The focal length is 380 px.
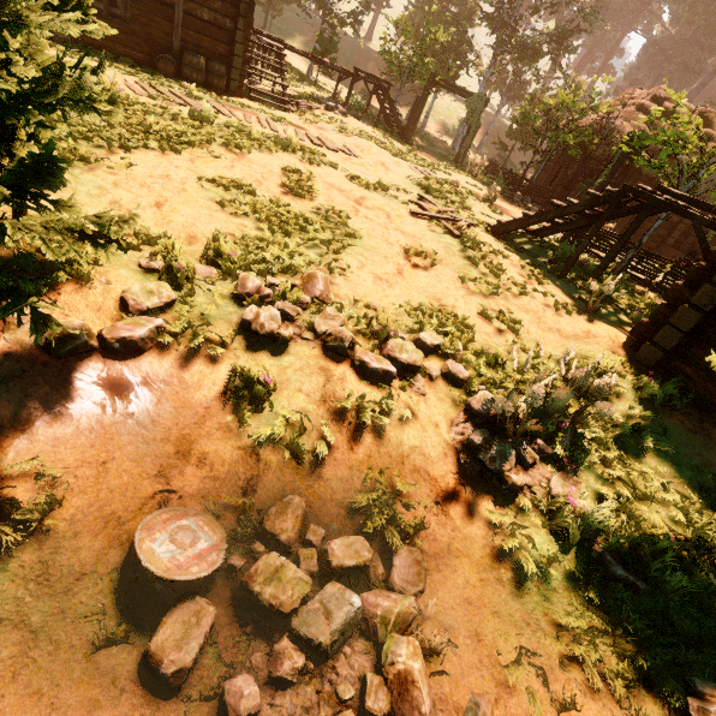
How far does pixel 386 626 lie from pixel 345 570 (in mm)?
564

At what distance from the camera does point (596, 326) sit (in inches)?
290

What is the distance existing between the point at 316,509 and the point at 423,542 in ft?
3.93

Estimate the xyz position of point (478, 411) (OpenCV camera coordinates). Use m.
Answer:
(1.57, 0.69, 5.04)

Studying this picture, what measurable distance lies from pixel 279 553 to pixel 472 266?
21.9 ft

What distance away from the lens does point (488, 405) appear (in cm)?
504

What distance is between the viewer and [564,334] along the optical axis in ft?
23.1

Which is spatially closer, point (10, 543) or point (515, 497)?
point (10, 543)

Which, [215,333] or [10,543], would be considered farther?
[215,333]

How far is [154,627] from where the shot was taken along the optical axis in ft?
10.2

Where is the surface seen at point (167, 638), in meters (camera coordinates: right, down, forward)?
(-1.42, 2.08, 2.88)

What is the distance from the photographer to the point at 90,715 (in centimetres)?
263

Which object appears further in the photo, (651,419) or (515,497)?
(651,419)

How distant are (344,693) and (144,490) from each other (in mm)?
2362

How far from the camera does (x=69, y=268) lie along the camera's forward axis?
4.22 meters

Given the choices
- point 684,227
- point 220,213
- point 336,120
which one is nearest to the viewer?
point 220,213

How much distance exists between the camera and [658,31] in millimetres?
61439

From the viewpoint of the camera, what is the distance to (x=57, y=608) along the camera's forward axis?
2.91 metres

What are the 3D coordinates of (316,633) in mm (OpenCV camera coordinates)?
(-335, 2215, 3144)

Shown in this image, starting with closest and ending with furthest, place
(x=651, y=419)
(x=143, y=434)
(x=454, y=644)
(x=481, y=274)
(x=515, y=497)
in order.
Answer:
(x=454, y=644) < (x=143, y=434) < (x=515, y=497) < (x=651, y=419) < (x=481, y=274)

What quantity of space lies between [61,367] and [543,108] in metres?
21.6

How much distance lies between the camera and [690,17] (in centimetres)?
4709

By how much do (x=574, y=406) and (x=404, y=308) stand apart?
9.61 feet
